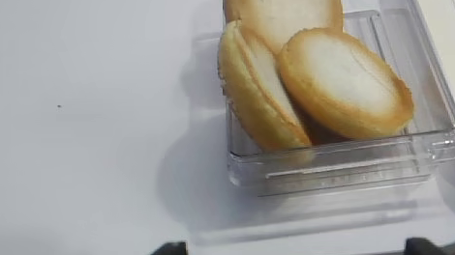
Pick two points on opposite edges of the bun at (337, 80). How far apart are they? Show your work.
Actual size ~ 8.9 cm
Opposite edges: (290, 41), (398, 130)
Size in the image = sqrt((398 - 290)**2 + (130 - 41)**2) = 140 px
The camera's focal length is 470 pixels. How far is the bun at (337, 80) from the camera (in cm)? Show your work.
Distance from the camera = focal length * actual size / size in the image = 470 * 8.9 / 140 = 29.9 cm
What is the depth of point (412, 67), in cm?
36.6
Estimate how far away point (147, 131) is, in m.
0.351
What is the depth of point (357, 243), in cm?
28.8
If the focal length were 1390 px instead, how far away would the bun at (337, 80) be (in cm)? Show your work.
Distance from the camera = focal length * actual size / size in the image = 1390 * 8.9 / 140 = 88.4 cm
